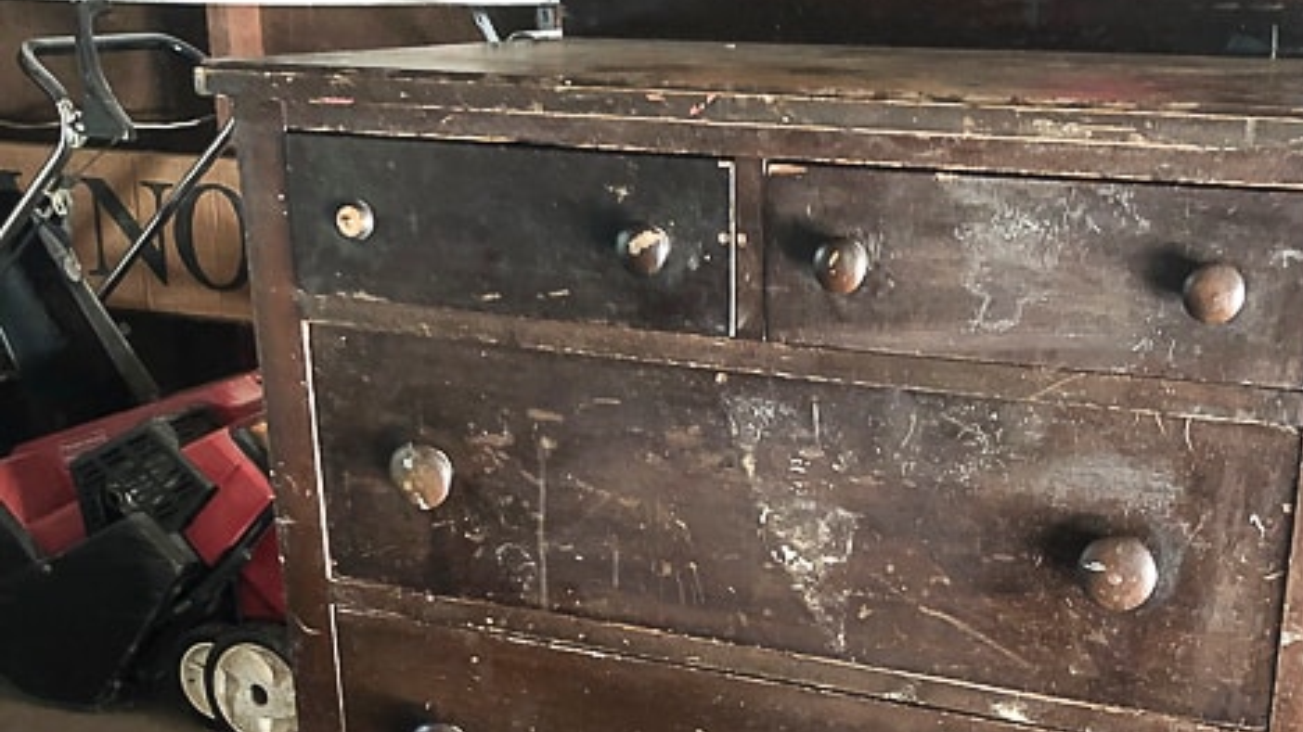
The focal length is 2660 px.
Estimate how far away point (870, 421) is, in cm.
182.1
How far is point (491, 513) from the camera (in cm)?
196.1
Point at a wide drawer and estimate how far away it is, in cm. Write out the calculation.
Location: (817, 513)
Edge pixels: (324, 446), (1276, 580)
Span in the image = √((1276 − 324)² + (580 − 446)²) = 961 px
Physical span ≈ 67.2 cm
Distance from the camera = focal length × physical span / span in the image = 2660 × 67.2 / 961 = 186.0 cm
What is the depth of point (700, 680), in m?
1.939
